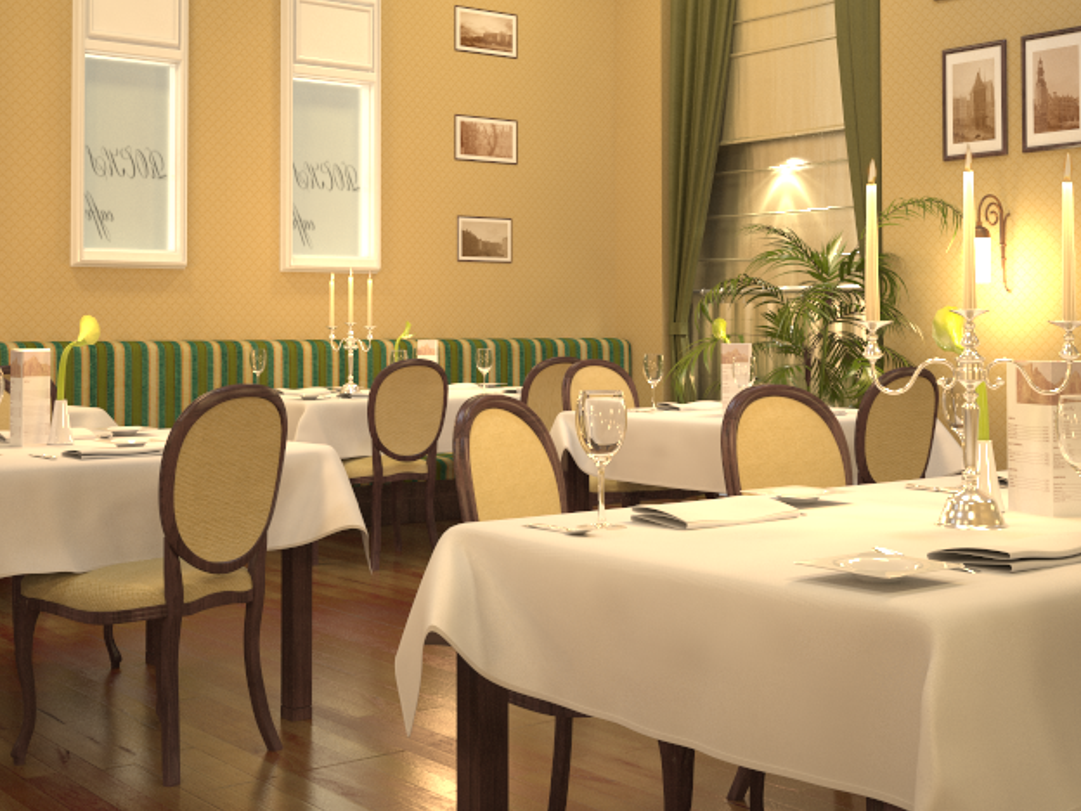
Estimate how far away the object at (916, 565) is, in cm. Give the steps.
Endpoints: (870, 552), (975, 572)
Physical size ≈ 15.0 cm
Size in pixels = sqrt((975 - 870)^2 + (572 - 552)^2) = 107 px
Focal length ≈ 1540 px
Depth = focal length * physical size / size in pixels = 1540 * 15.0 / 107 = 215.9 cm
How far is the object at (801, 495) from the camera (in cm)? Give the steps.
Endpoints: (742, 491), (838, 490)
Physical size ≈ 18.4 cm
Size in pixels = sqrt((838 - 742)^2 + (491 - 490)^2) = 96 px
Depth = focal length * physical size / size in pixels = 1540 * 18.4 / 96 = 295.2 cm
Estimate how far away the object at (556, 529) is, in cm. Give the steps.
Endpoints: (523, 525), (595, 525)
Physical size ≈ 11.8 cm
Size in pixels = 595 - 523 = 72 px
Depth = focal length * physical size / size in pixels = 1540 * 11.8 / 72 = 252.4 cm
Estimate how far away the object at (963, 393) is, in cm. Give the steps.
Endpoints: (972, 308), (970, 528)
Physical size ≈ 40.4 cm
Size in pixels = sqrt((972 - 970)^2 + (528 - 308)^2) = 220 px
Depth = focal length * physical size / size in pixels = 1540 * 40.4 / 220 = 282.8 cm
